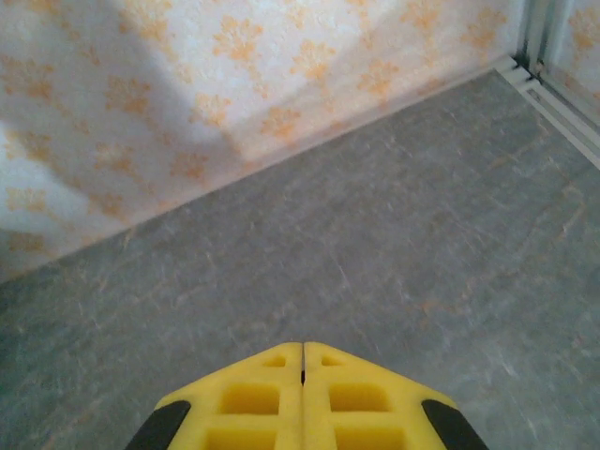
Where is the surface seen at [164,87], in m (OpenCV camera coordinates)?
(-0.162, -0.156, 0.423)

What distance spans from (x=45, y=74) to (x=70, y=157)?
111mm

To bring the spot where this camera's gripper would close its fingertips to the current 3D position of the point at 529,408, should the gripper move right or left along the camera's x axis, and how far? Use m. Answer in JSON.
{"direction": "right", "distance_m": 0.172}

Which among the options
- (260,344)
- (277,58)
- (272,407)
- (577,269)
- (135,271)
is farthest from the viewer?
(135,271)

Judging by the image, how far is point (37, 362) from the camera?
46.8 centimetres

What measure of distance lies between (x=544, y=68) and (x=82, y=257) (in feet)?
2.282

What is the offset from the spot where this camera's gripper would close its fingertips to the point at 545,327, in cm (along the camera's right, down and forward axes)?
(20.0, 5.2, 20.8)

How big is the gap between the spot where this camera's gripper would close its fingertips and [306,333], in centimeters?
28.5

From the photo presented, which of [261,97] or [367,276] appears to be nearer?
[367,276]

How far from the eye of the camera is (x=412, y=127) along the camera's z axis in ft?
1.522

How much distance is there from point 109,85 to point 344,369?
1.448ft

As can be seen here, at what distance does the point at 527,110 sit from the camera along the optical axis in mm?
419

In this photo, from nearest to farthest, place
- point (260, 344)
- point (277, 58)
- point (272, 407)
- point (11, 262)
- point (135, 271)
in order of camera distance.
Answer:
point (272, 407) < point (260, 344) < point (277, 58) < point (135, 271) < point (11, 262)

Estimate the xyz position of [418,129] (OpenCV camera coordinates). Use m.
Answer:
(0.144, -0.115, 0.458)

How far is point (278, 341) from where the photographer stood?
0.373 metres

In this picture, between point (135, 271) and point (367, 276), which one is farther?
point (135, 271)

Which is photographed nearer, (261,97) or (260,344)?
(260,344)

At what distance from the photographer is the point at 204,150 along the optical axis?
503mm

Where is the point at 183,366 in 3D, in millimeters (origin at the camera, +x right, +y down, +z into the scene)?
(-130, 156, 394)

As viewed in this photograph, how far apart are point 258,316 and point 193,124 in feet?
0.838

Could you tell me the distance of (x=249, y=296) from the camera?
0.412 m

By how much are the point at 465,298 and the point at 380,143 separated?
222 millimetres

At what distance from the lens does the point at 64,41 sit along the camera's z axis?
363 mm

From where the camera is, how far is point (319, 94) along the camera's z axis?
478mm

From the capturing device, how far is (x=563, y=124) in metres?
0.403

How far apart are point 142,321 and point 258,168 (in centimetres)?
24.9

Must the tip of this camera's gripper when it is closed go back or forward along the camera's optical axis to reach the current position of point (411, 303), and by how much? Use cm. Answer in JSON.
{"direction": "forward", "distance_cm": 25.5}
